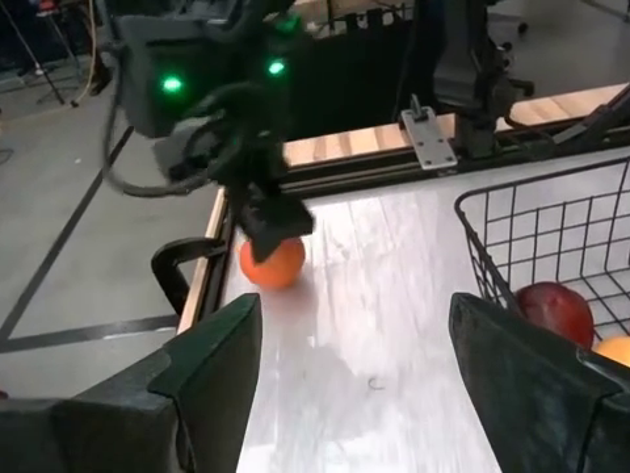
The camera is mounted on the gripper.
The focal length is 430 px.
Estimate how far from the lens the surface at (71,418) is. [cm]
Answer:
4 centimeters, roughly.
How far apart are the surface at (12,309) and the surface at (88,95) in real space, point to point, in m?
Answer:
Roughly 2.79 meters.
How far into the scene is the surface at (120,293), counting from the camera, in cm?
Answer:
184 centimeters from the camera.
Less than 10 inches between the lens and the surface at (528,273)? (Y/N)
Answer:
N.
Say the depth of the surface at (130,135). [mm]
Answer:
The depth is 3119 millimeters.
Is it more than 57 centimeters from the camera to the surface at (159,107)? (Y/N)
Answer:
N.
